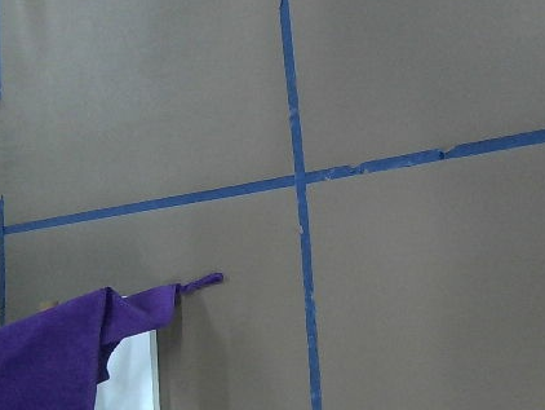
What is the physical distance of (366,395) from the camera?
479 millimetres

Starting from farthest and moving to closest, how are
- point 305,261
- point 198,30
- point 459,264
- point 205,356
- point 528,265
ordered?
point 198,30 > point 205,356 > point 305,261 > point 459,264 > point 528,265

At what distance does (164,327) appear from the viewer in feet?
1.950

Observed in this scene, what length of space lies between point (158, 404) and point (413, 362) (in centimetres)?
26.6

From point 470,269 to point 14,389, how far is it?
15.75 inches

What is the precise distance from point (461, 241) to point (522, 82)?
0.128m

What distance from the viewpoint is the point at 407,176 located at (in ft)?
1.564

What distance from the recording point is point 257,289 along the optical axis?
542 millimetres

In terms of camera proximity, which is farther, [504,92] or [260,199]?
[260,199]

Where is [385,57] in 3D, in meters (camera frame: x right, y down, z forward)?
(0.095, -0.123, 0.497)

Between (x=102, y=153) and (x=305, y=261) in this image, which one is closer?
(x=305, y=261)

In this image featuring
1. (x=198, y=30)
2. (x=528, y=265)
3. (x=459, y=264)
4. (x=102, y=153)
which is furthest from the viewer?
(x=102, y=153)

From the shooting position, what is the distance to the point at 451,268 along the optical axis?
1.481ft

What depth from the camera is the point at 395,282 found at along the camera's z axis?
47.4 cm

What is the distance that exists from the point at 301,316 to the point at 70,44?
0.416 meters

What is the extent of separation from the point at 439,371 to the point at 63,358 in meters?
0.324

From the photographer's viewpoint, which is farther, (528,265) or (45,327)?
(45,327)

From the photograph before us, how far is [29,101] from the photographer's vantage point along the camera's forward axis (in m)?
0.729

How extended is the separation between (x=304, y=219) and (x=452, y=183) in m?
0.134

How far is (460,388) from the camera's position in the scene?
0.439 metres

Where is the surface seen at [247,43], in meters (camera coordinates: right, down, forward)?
(-0.023, -0.152, 0.572)

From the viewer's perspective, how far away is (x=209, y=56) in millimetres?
594

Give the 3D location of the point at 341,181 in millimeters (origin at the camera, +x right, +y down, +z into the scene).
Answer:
(59, -20, 508)
